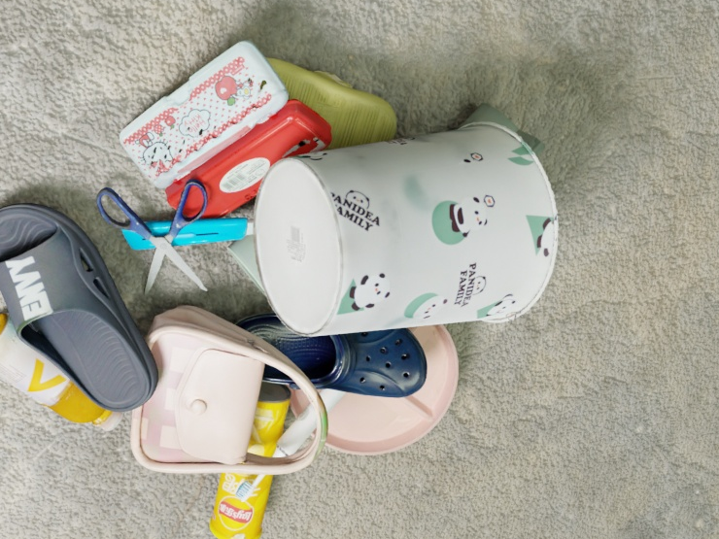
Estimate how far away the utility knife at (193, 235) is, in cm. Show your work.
Edge pixels: (124, 238), (248, 225)
Physical size parallel to the image plane ≈ 14.2 cm
Size in pixels = √((248 − 124)² + (238 − 225)²) = 125 px
Focal length ≈ 890 px
Distance from the camera = focal length × physical size / size in pixels = 890 × 14.2 / 125 = 101.1 cm
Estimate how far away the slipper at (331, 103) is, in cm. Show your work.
Edge pixels: (267, 60), (397, 123)
Physical size parallel to the image plane ≈ 16.5 cm
Size in pixels = √((397 − 267)² + (123 − 60)²) = 144 px
Distance from the camera = focal length × physical size / size in pixels = 890 × 16.5 / 144 = 102.0 cm
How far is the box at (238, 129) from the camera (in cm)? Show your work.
Edge pixels: (151, 182), (284, 83)
Physical size parallel to the image plane ≈ 18.0 cm
Size in pixels = √((284 − 151)² + (182 − 83)²) = 166 px
Distance from the camera = focal length × physical size / size in pixels = 890 × 18.0 / 166 = 96.5 cm
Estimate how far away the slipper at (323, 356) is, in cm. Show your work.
Edge pixels: (237, 325), (420, 345)
Physical size parallel to the image plane ≈ 22.3 cm
Size in pixels = √((420 − 237)² + (345 − 325)²) = 184 px
Distance from the camera = focal length × physical size / size in pixels = 890 × 22.3 / 184 = 107.9 cm
